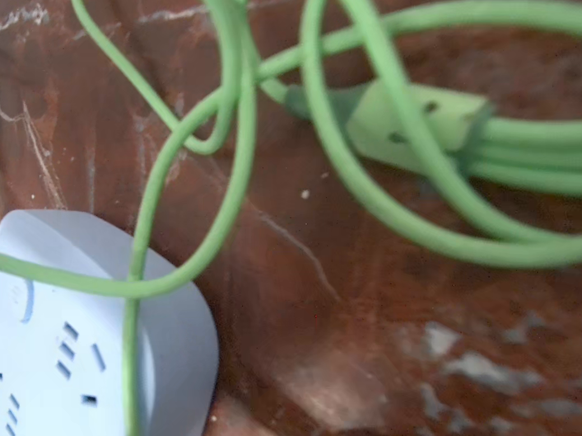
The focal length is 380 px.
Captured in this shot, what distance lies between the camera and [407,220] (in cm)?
8.2

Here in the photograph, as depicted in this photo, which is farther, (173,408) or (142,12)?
(142,12)

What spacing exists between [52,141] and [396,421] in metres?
0.16

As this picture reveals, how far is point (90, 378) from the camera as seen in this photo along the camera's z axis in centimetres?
9.2

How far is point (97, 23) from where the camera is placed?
139mm

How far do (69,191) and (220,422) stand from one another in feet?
0.35

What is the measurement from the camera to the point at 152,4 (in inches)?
4.94

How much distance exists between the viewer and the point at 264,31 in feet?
0.35

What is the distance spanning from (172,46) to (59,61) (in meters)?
0.07

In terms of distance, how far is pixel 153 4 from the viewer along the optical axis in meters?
0.12

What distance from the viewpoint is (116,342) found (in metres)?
0.09

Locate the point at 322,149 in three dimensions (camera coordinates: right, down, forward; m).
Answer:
(0.006, -0.015, 0.098)

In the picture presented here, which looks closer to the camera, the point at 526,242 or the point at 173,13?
the point at 526,242

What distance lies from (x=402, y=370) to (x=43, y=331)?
102 mm

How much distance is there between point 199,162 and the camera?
0.378 ft

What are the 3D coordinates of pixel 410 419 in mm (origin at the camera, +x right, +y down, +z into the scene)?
(26, 42, 87)

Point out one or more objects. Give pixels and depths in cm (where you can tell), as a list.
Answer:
- green cable [134, 389]
- light blue socket [93, 342]: 9.2 cm

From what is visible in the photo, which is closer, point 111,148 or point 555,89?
point 555,89
